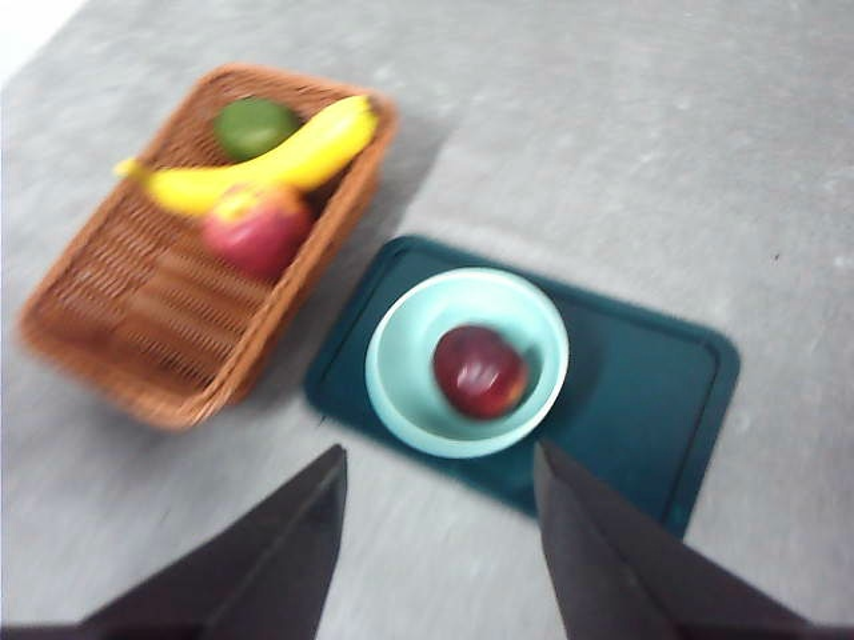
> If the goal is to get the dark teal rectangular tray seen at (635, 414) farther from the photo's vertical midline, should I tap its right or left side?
Left
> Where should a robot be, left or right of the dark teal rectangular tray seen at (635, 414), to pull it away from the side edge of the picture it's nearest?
Left
